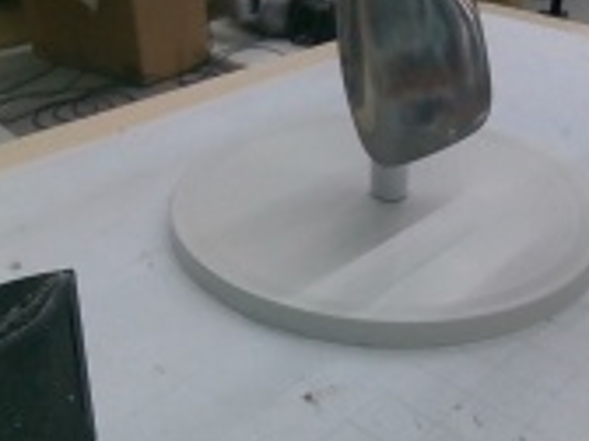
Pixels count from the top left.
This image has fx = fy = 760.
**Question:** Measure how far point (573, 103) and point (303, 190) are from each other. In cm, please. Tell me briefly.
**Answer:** distance from point (573, 103) to point (303, 190) is roughly 24 cm

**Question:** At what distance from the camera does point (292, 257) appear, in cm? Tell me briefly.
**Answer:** The distance from the camera to point (292, 257) is 33 cm.

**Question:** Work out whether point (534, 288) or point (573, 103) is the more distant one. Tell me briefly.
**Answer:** Seen from the camera, of point (534, 288) and point (573, 103) the further one is point (573, 103).

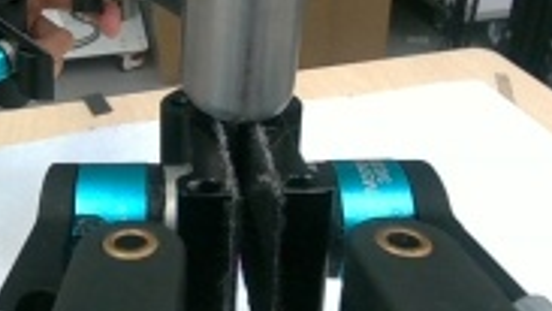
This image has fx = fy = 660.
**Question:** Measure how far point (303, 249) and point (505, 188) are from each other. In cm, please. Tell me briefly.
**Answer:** distance from point (303, 249) to point (505, 188) is roughly 47 cm

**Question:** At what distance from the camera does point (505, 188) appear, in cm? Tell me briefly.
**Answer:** The distance from the camera to point (505, 188) is 53 cm.

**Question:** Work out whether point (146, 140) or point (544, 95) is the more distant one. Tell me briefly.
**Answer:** Seen from the camera, of point (146, 140) and point (544, 95) the further one is point (544, 95).

